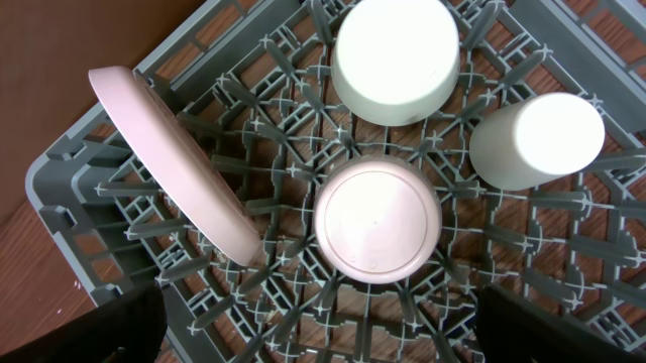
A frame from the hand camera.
**Right or left: which way to slide the gripper toward the dish rack at [61, 192]?
(1) right
(2) left**
2

**Robot, how far forward along the gripper's axis is the dish rack at [61, 192] from your fingertips?
(1) 11.0 cm
(2) 32.4 cm
(3) 15.7 cm
(4) 22.6 cm**
4

